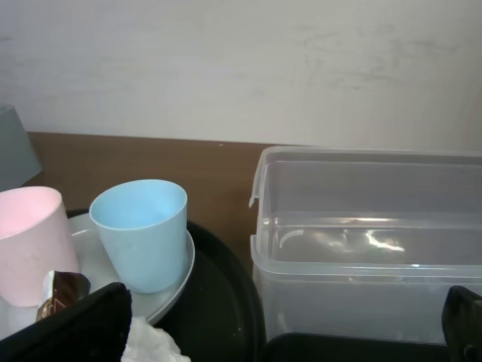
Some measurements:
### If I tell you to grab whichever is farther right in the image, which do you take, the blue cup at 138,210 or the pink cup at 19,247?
the blue cup

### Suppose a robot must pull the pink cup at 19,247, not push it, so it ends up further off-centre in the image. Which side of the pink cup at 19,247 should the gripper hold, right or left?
left

